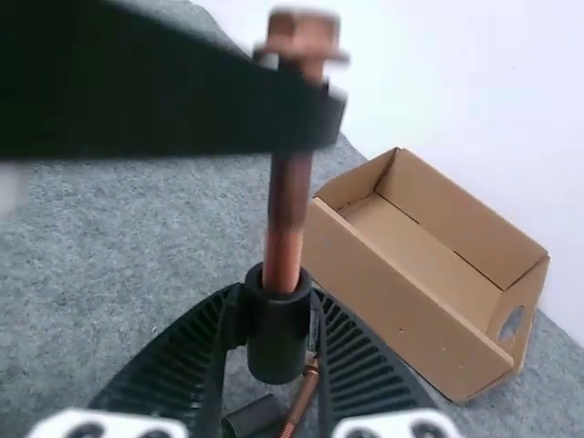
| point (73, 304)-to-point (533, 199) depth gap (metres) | 0.177 |
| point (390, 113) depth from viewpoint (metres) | 0.521 |
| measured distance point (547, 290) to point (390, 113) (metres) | 0.269 |
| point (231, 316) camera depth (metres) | 0.117 |
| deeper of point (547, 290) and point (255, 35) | point (255, 35) |
